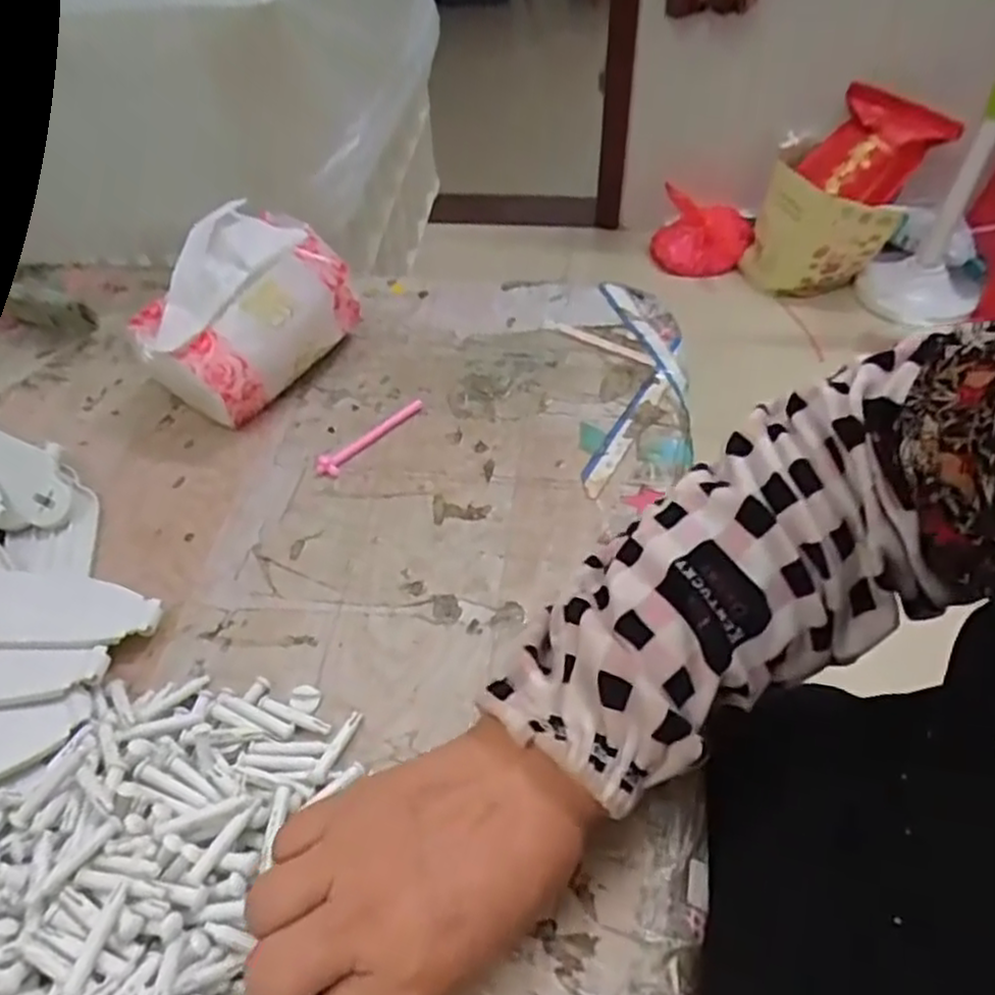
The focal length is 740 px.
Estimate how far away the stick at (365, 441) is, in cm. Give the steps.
Edge pixels: (315, 470), (422, 407)
Actual size ≈ 8.1 cm
Size in pixels = sqrt((422 - 315)^2 + (470 - 407)^2) = 124 px
Distance = focal length * actual size / size in pixels = 740 * 8.1 / 124 = 48.3 cm
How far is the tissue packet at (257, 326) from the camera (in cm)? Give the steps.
Edge pixels: (156, 380), (315, 233)
Actual size ≈ 14.7 cm
Size in pixels = sqrt((315 - 156)^2 + (380 - 233)^2) = 217 px
Distance = focal length * actual size / size in pixels = 740 * 14.7 / 217 = 50.1 cm
